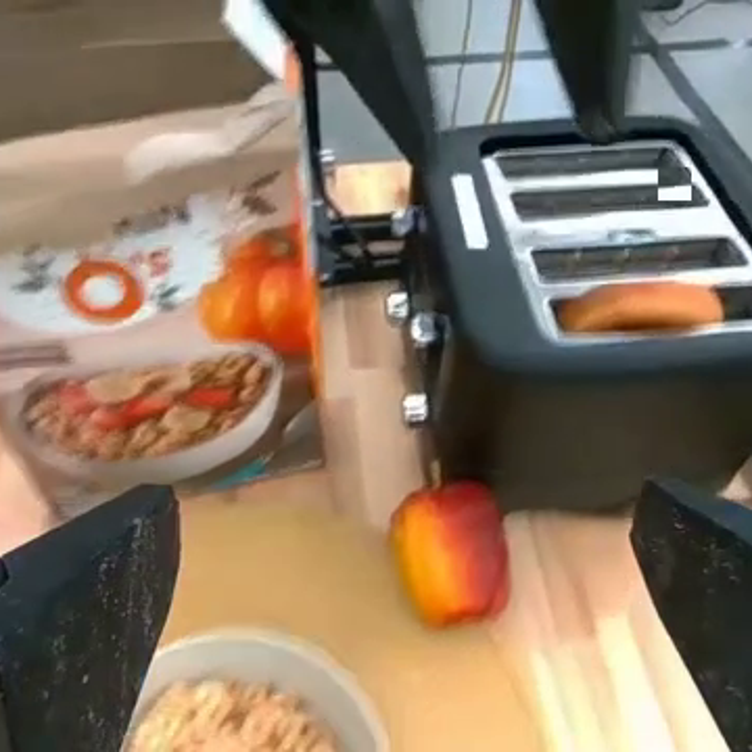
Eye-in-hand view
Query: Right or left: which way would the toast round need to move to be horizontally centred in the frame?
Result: left
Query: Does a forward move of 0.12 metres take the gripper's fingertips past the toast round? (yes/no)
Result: no
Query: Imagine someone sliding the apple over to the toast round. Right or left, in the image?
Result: right
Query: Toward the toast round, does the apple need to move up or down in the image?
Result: up
